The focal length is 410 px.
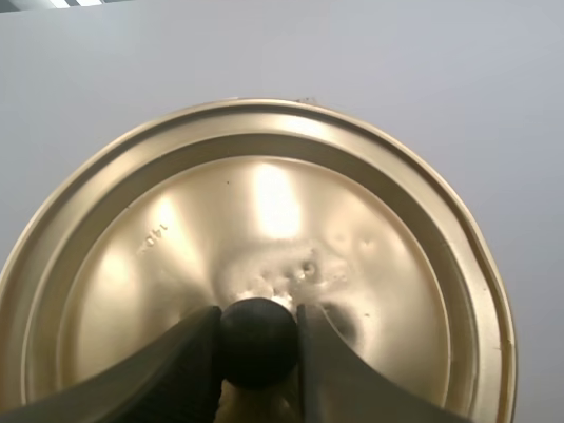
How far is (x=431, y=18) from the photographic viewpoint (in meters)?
0.38

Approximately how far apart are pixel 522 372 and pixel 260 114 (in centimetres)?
40.8

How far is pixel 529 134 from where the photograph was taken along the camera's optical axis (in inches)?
15.26

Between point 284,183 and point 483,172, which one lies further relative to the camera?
point 483,172

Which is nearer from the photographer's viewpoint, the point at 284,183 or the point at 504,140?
the point at 284,183

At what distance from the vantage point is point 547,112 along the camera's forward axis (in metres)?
0.39

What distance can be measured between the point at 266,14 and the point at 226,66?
0.196ft

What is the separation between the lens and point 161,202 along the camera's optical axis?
0.511 feet

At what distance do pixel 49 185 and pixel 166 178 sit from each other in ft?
0.88

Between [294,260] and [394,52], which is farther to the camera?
[394,52]

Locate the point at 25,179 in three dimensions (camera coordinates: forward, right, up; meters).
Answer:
(0.370, -0.225, 0.028)

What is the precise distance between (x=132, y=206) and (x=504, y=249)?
0.37 meters

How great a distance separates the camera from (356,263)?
0.15 meters

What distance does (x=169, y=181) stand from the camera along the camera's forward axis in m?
0.16

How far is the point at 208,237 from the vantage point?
15.2 centimetres

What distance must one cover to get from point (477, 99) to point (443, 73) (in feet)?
0.14

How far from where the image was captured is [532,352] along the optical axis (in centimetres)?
40.1

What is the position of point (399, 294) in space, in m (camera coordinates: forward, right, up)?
(0.149, 0.043, -0.031)

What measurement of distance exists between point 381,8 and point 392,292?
0.32m

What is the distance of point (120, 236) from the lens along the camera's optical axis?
6.05 inches

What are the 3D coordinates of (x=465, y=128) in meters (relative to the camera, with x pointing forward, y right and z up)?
(0.385, 0.176, 0.080)
